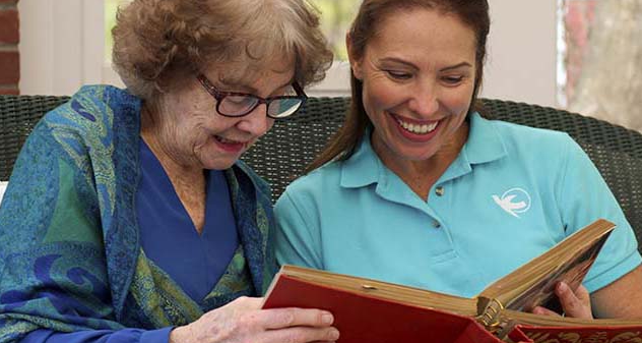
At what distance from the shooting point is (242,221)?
2318 millimetres

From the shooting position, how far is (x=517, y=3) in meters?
3.78

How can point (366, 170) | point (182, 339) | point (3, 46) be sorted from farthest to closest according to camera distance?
point (3, 46) > point (366, 170) > point (182, 339)

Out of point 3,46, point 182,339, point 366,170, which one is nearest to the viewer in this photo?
point 182,339

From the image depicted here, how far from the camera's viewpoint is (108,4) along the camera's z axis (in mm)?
3585

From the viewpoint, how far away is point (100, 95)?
2.21 meters

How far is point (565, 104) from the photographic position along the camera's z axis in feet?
22.4

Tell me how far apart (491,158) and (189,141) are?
676 mm

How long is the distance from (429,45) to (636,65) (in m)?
4.58

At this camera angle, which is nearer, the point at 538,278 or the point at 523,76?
the point at 538,278

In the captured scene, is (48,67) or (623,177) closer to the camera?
(623,177)

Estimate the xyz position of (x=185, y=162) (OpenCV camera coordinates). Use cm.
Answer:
(-24, -2, 223)

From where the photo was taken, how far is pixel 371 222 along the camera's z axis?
97.4 inches

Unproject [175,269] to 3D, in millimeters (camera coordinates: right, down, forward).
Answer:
(-252, 169, 2161)

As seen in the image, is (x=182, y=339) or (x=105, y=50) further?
(x=105, y=50)

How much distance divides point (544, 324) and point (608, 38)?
507 centimetres

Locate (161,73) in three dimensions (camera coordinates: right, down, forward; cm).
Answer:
(-27, -17, 212)

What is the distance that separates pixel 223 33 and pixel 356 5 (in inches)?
22.5

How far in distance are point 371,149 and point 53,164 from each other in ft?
2.54

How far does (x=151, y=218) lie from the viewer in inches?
85.1

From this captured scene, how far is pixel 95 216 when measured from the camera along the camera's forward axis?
2044 millimetres

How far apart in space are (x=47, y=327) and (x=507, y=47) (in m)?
2.18

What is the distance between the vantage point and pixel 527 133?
2581 millimetres
